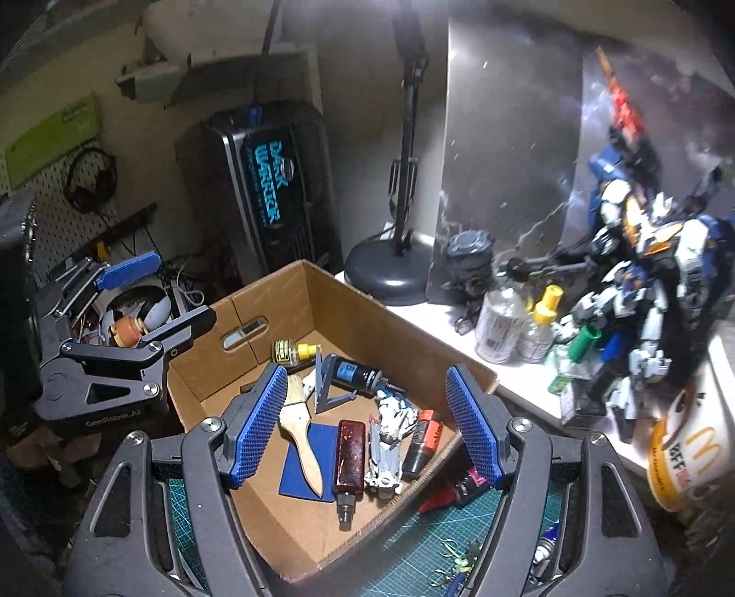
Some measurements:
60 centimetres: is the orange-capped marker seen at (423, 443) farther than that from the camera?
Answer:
no
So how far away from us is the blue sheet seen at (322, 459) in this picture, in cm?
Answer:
32.3 centimetres
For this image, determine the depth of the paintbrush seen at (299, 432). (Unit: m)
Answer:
0.334 metres
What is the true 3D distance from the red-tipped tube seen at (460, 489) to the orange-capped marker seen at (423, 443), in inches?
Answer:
3.0 inches
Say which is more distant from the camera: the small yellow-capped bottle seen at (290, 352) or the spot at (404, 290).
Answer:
the small yellow-capped bottle seen at (290, 352)
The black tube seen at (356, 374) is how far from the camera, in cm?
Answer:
40.2 centimetres
